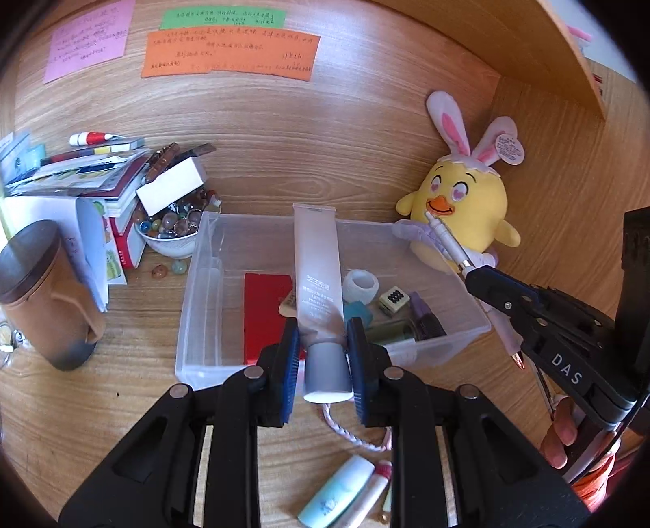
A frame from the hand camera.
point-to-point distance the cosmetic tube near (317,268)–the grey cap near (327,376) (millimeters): 62
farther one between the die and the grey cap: die
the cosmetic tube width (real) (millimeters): 24
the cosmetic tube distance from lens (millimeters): 140
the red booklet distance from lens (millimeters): 230
